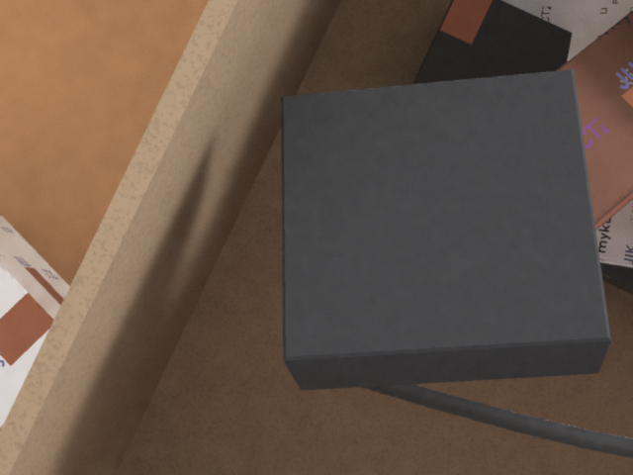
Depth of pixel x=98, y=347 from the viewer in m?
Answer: 0.28 m
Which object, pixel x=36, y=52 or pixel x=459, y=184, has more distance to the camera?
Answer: pixel x=36, y=52
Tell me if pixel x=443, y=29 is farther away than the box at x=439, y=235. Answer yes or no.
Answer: yes
